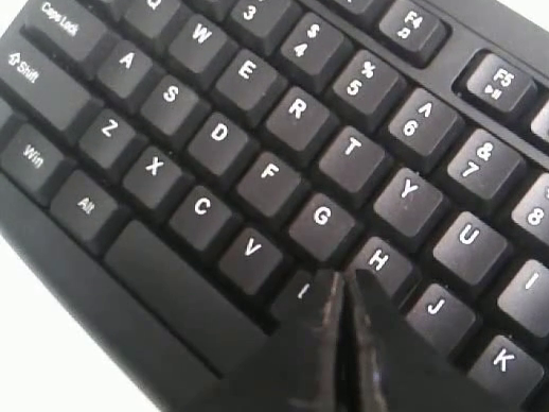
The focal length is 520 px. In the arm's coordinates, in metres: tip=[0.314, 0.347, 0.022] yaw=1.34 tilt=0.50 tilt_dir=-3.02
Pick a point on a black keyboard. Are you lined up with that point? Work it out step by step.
Black keyboard: pixel (227, 125)
Spot straight below the gripper: (353, 326)
Offset right in the picture ≈ -0.037 m
Offset up in the picture ≈ 0.054 m
Picture right, in the arm's axes = (cos(yaw), sin(yaw)) = (cos(1.34), sin(1.34)) = (0.229, 0.973)
Picture up, in the arm's axes = (-sin(yaw), cos(yaw)) = (-0.973, 0.229)
Move = offset right × picture right + offset up × picture up = -0.037 × (0.229, 0.973) + 0.054 × (-0.973, 0.229) = (-0.061, -0.024) m
New position = tip + move = (0.314, 0.347) + (-0.061, -0.024) = (0.253, 0.323) m
Distance to move = √((-0.061)² + (-0.024)²) = 0.066 m
Lined up (within 0.02 m)? 0.066 ≥ 0.02, so no
